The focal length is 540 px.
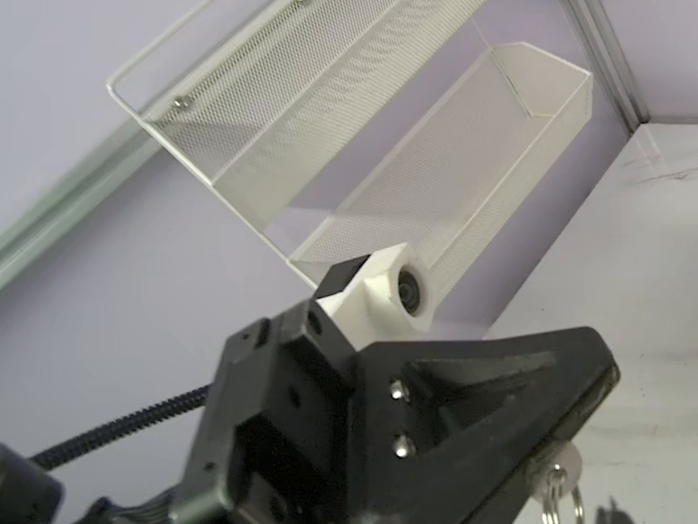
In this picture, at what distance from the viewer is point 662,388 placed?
1.433ft

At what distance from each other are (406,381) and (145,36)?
1.422ft

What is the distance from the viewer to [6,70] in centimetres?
48.2

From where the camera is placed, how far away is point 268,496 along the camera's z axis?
0.467ft

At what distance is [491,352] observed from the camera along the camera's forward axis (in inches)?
6.52

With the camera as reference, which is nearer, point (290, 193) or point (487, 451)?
point (487, 451)

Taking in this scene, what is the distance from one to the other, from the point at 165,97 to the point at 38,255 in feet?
0.487

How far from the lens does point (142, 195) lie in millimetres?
536

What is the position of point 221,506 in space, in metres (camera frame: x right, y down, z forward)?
(-0.025, 0.048, 0.130)

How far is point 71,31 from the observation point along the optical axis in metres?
0.489

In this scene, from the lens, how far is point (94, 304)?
0.542 meters

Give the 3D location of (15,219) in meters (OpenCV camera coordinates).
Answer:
(-0.239, -0.032, 0.492)

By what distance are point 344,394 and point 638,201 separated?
1.860ft

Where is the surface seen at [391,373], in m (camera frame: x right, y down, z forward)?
(0.014, 0.032, 0.172)

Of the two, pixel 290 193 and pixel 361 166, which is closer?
pixel 290 193

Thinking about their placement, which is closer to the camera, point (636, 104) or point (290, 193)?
point (290, 193)

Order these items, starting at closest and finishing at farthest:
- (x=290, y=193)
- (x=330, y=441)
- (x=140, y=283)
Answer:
(x=330, y=441) → (x=290, y=193) → (x=140, y=283)

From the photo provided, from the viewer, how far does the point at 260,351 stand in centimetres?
16.4

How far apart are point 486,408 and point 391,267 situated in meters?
0.077

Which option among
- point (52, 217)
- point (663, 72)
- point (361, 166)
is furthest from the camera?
point (663, 72)

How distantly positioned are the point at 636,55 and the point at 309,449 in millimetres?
713

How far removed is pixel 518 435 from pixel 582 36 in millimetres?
687

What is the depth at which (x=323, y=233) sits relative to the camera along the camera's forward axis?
1.890ft
